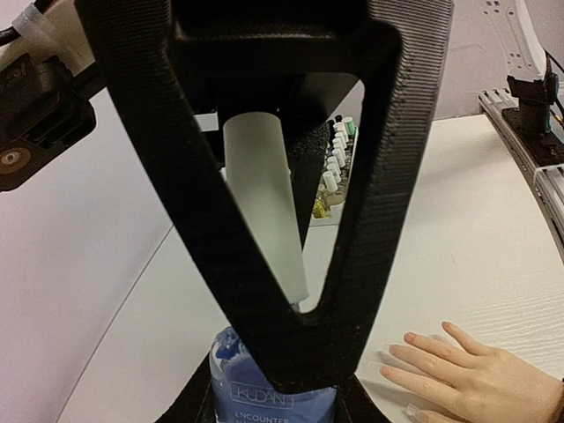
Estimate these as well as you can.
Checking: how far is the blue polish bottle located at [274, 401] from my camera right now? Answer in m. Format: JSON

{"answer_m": 0.059}

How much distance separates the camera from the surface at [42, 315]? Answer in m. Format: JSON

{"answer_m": 0.385}

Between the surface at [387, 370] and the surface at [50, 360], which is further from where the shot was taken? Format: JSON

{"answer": "surface at [50, 360]"}

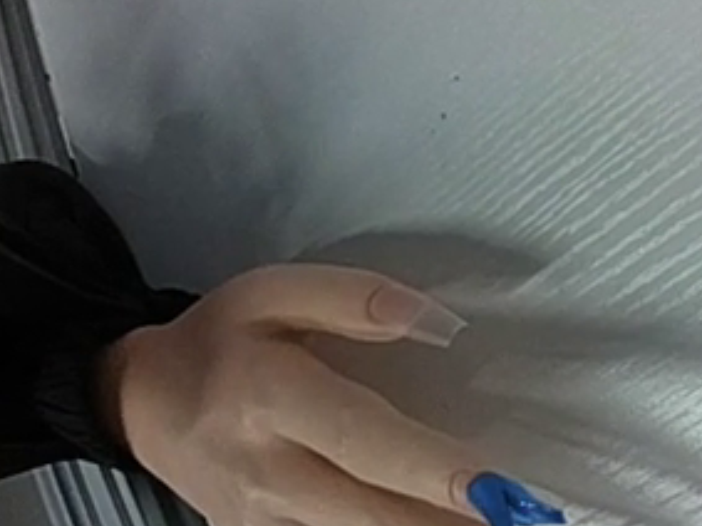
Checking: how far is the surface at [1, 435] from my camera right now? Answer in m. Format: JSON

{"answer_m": 0.275}

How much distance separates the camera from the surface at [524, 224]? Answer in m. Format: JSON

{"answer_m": 0.216}

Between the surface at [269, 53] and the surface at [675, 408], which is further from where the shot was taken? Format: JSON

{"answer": "surface at [269, 53]"}

